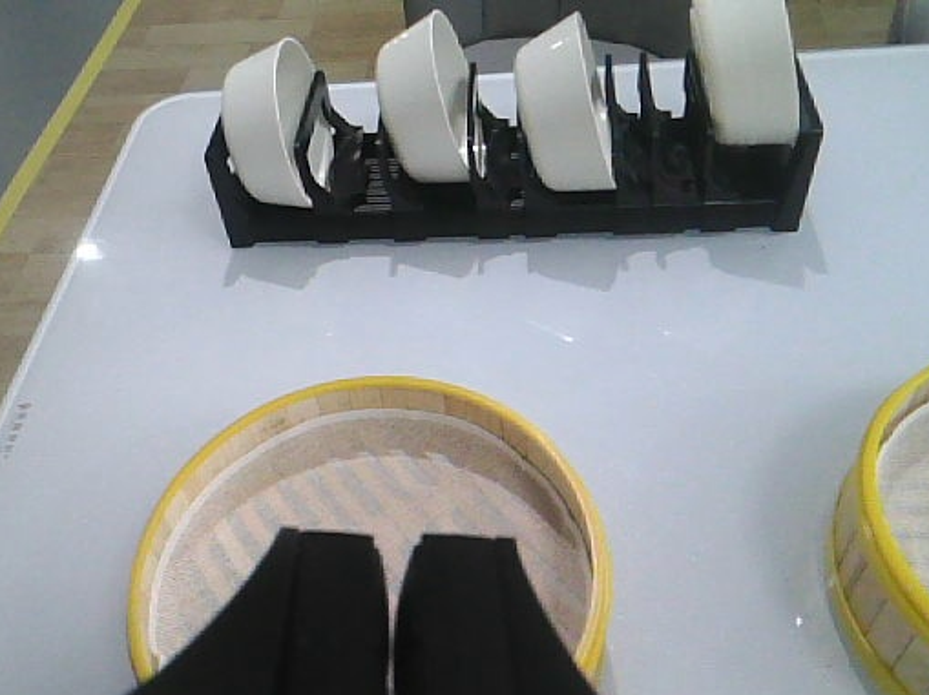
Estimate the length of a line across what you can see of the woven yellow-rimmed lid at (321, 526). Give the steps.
Actual size ≈ 21.3 cm
Opposite edges: (147, 529), (599, 522)
Size in pixels = sqrt((599 - 147)^2 + (529 - 522)^2) = 452 px
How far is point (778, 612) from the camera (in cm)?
43.4
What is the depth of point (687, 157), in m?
0.641
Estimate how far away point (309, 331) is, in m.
0.599
